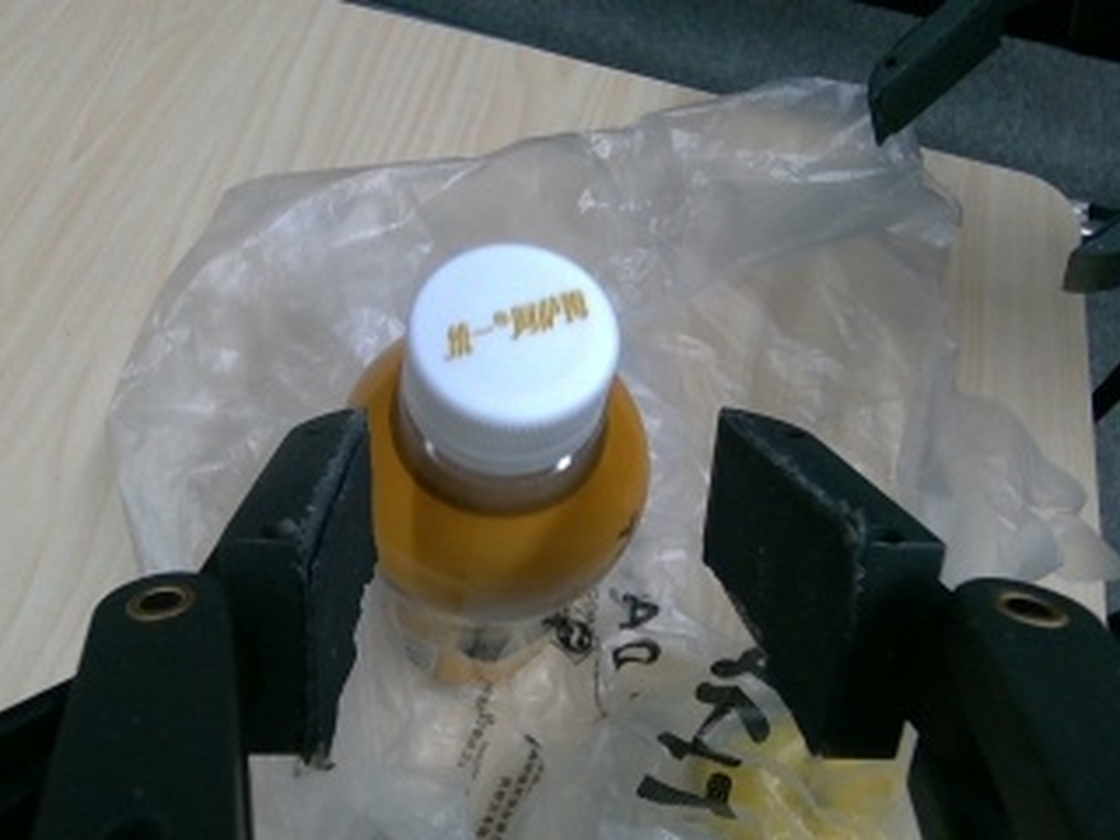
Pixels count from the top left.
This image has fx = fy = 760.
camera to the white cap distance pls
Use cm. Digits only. 10.4
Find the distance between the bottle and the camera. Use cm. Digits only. 9.9
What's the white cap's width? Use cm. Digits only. 2.7
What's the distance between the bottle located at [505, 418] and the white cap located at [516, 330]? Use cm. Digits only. 1.3
